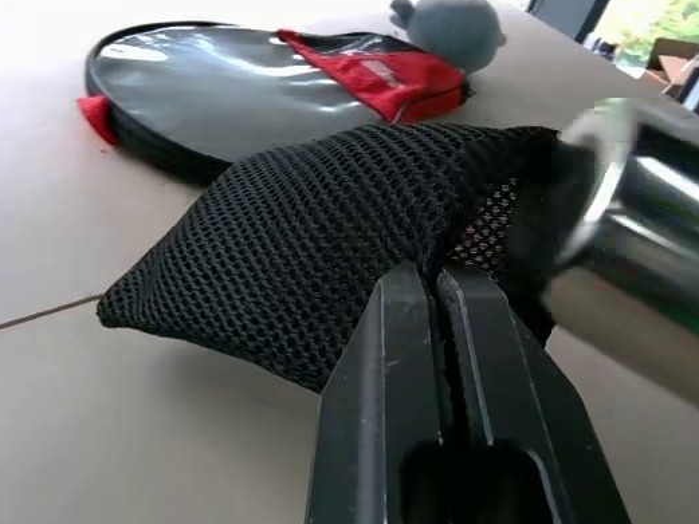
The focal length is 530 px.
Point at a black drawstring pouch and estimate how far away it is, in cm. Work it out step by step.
Location: (313, 241)
Edge pixels: (181, 339), (512, 127)
Size in the image = √((512 - 181)² + (339 - 127)²) = 393 px
Real size ≈ 10.2 cm
Depth = focal length · real size / size in the image = 530 · 10.2 / 393 = 13.8 cm
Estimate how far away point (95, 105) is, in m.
0.276
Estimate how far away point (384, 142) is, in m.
0.131
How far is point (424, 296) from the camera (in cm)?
8.1
